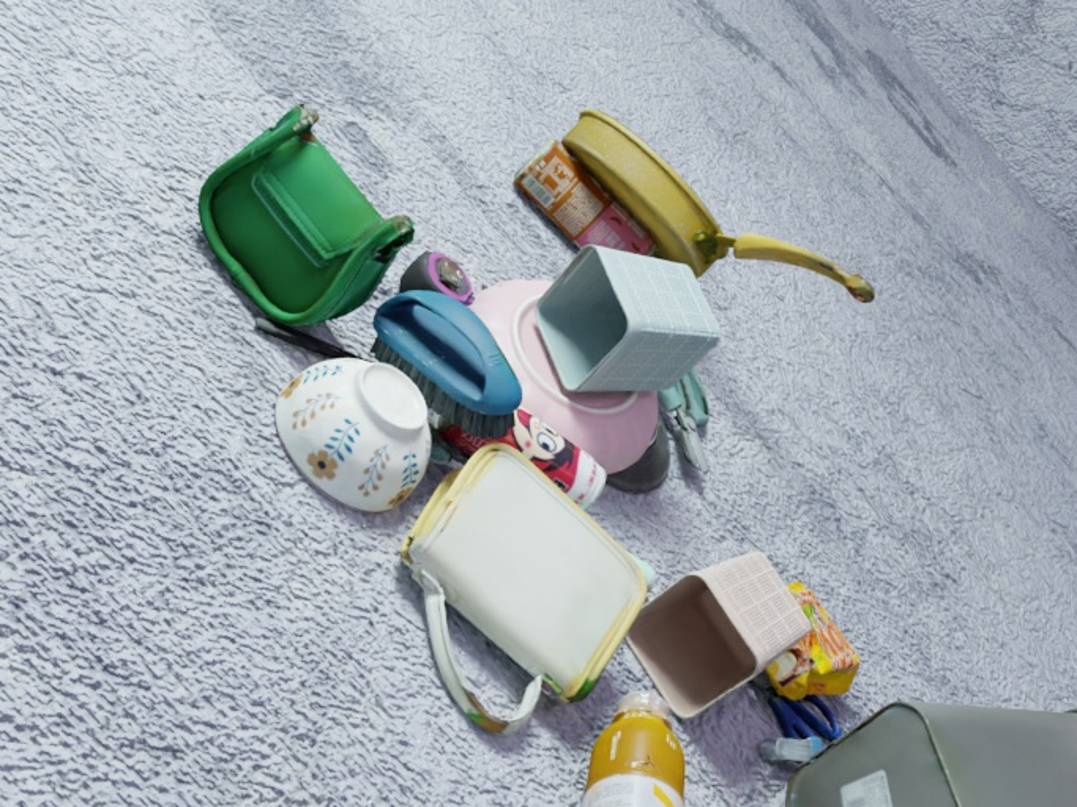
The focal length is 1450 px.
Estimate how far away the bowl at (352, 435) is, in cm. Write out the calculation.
Opposite edges: (277, 434), (431, 434)
Actual span parallel to the image plane ≈ 10.5 cm
Apparent span = 431 - 277 = 154 px
Depth = focal length * actual span / apparent span = 1450 * 10.5 / 154 = 98.9 cm
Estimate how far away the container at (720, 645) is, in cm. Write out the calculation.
Opposite edges: (648, 677), (786, 584)
Actual span parallel to the image plane ≈ 12.8 cm
Apparent span = sqrt((786 - 648)^2 + (677 - 584)^2) = 166 px
Depth = focal length * actual span / apparent span = 1450 * 12.8 / 166 = 111.8 cm
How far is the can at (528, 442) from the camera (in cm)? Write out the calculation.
Opposite edges: (440, 426), (602, 493)
Actual span parallel to the image plane ≈ 13.3 cm
Apparent span = sqrt((602 - 440)^2 + (493 - 426)^2) = 175 px
Depth = focal length * actual span / apparent span = 1450 * 13.3 / 175 = 110.2 cm
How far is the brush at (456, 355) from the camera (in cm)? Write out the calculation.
Opposite edges: (388, 299), (509, 431)
Actual span parallel to the image plane ≈ 12.6 cm
Apparent span = sqrt((509 - 388)^2 + (431 - 299)^2) = 179 px
Depth = focal length * actual span / apparent span = 1450 * 12.6 / 179 = 102.1 cm
